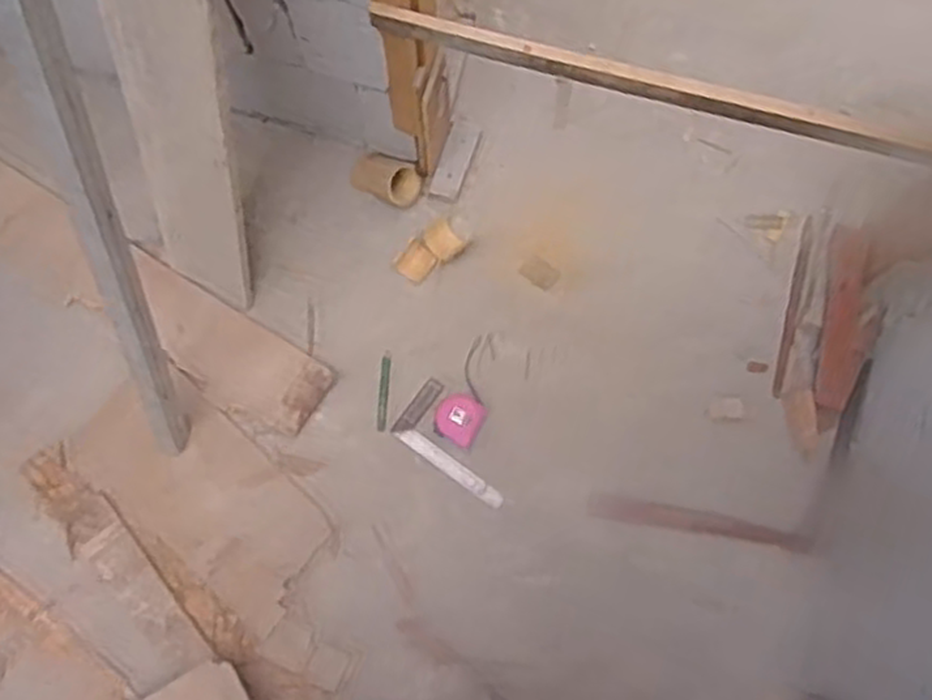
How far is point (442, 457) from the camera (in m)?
1.38
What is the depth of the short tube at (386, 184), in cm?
147.2
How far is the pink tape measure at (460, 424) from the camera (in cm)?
138.4
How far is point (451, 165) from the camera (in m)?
1.50
